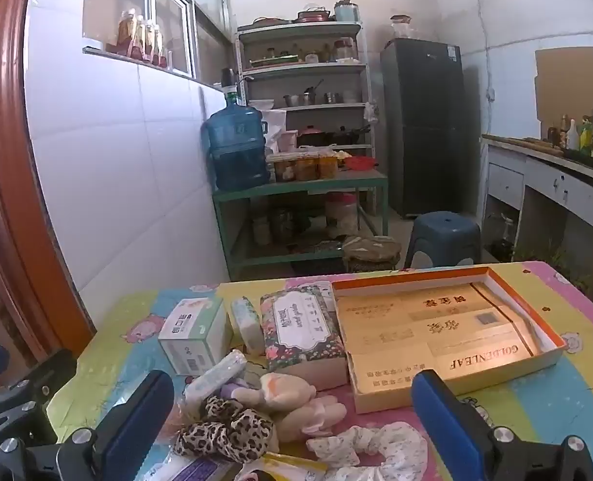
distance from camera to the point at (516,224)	1.25 m
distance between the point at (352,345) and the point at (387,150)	2.51 m
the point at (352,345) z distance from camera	0.36 m
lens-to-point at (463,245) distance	1.12 m
